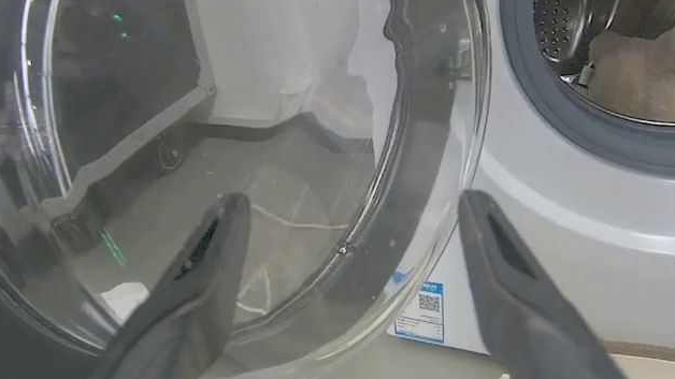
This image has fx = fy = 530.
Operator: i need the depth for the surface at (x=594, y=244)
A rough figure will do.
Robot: The surface at (x=594, y=244) sits about 21 inches away.
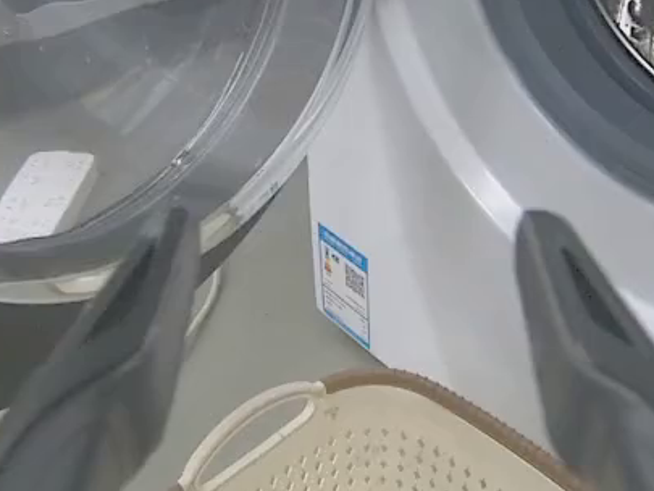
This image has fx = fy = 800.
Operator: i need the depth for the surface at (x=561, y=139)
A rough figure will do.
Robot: The surface at (x=561, y=139) sits about 19 inches away.
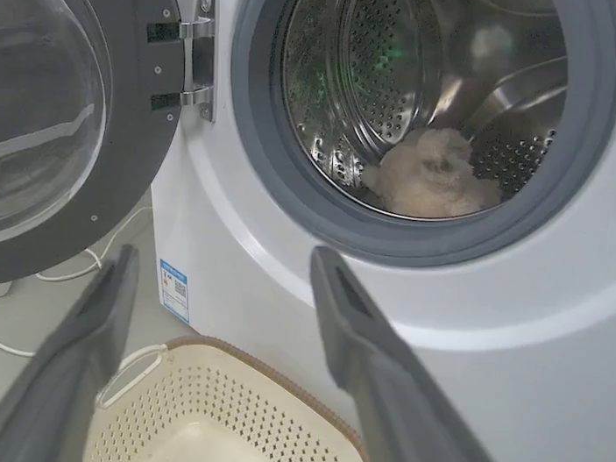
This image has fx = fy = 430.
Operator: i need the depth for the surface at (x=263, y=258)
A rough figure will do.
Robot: The surface at (x=263, y=258) sits about 22 inches away.
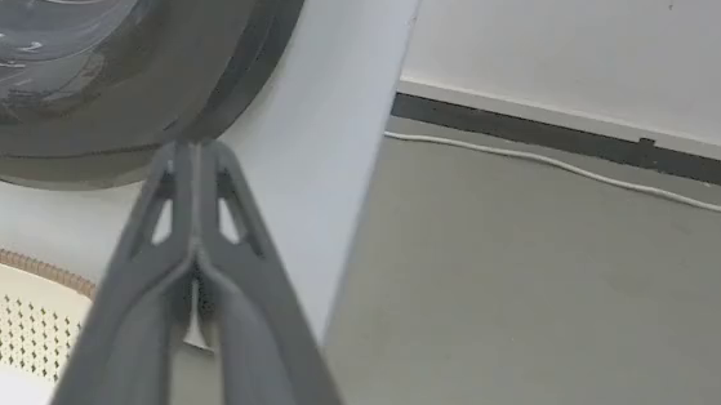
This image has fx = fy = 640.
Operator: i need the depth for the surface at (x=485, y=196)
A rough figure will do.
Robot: The surface at (x=485, y=196) sits about 38 inches away.
